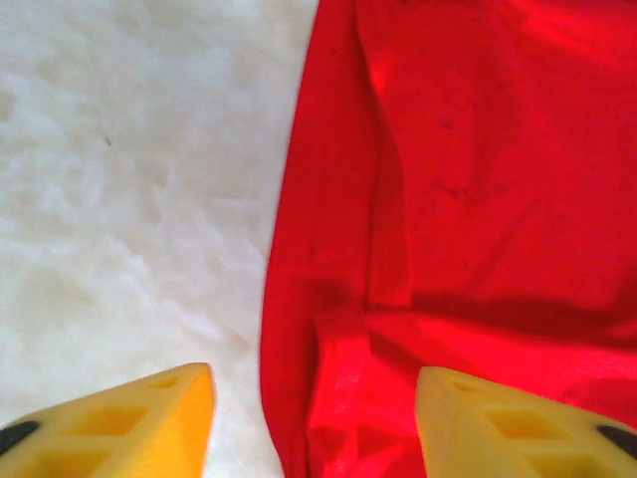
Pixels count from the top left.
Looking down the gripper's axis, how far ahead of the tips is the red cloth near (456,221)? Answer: Still 12.4cm.
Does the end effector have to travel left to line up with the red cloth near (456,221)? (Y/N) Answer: N.
